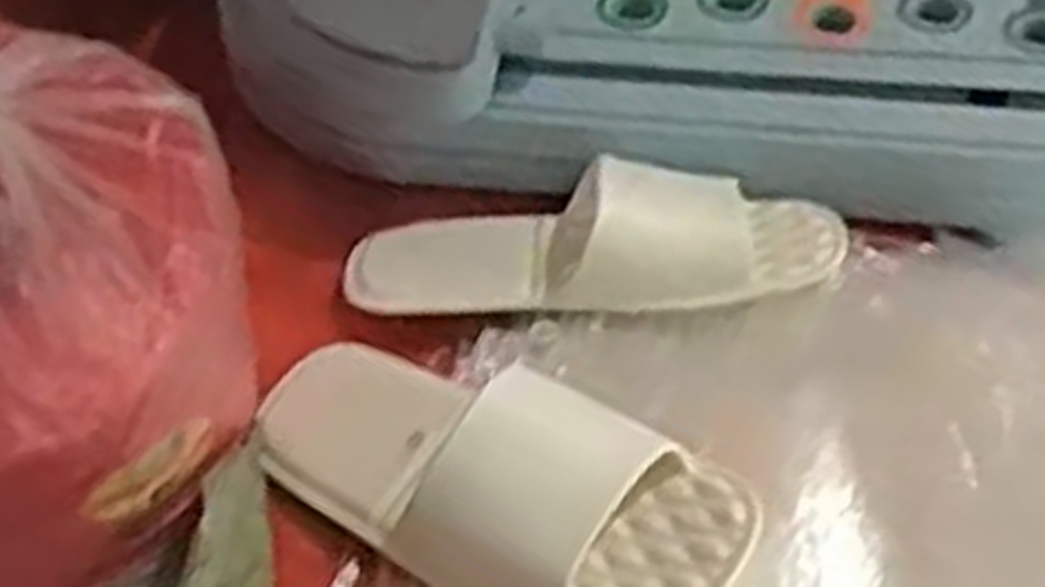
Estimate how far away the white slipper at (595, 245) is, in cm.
78.7
